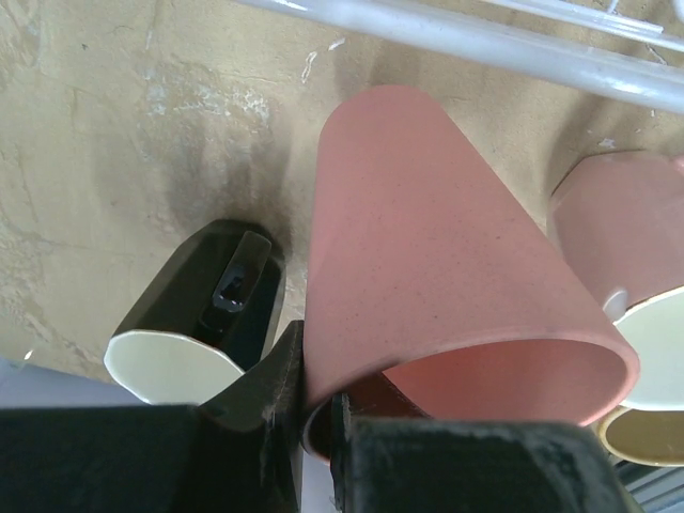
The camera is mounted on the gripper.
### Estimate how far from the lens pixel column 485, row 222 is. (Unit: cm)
10.6 cm

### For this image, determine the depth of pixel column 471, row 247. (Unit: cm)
9.8 cm

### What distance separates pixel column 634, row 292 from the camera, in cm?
14.8 cm

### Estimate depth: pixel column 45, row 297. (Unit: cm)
38.6 cm

